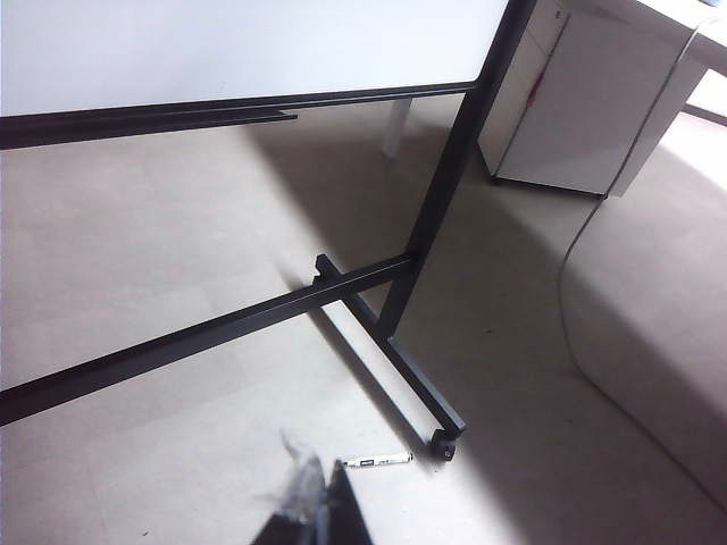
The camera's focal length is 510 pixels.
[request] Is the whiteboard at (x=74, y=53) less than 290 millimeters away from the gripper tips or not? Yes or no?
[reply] No.
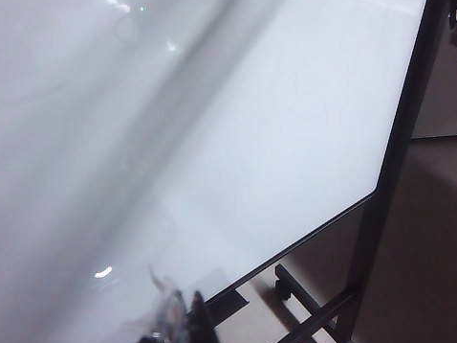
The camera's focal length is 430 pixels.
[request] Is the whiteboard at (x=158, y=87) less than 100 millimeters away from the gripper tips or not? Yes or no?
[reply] No.
